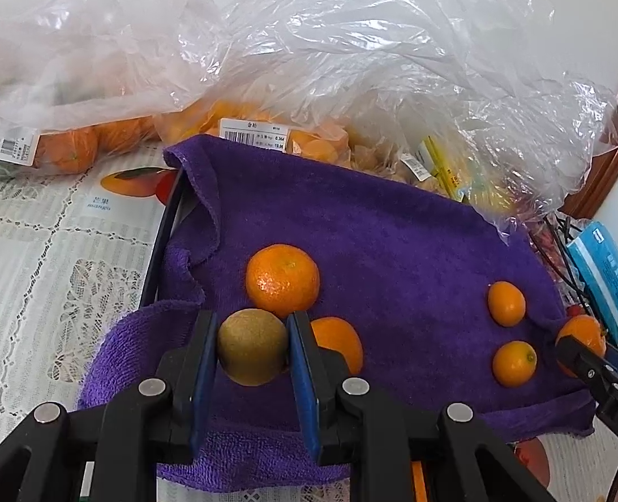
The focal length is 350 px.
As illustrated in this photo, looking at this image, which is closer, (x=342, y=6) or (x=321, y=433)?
(x=321, y=433)

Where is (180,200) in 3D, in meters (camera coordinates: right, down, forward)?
(-0.080, -0.032, 0.205)

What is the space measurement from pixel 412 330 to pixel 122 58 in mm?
238

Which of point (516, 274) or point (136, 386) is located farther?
point (516, 274)

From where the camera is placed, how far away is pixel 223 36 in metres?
0.144

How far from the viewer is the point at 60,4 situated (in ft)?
0.367

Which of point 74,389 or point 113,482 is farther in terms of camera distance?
point 74,389

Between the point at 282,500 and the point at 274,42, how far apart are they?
8.32 inches

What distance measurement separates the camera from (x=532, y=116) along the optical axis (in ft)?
0.625

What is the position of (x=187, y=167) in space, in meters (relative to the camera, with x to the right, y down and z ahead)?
(-0.078, -0.054, 0.211)

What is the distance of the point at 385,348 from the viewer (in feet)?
0.680

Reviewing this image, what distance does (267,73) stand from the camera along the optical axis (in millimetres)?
217

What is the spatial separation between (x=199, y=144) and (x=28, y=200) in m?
0.132

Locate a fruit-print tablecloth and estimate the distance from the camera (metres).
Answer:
[3,236], 0.156 metres

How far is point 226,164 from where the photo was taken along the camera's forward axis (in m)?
0.244

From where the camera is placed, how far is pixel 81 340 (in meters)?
0.143

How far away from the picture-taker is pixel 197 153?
0.222 metres

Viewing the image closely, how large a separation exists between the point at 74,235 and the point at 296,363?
6.70 inches
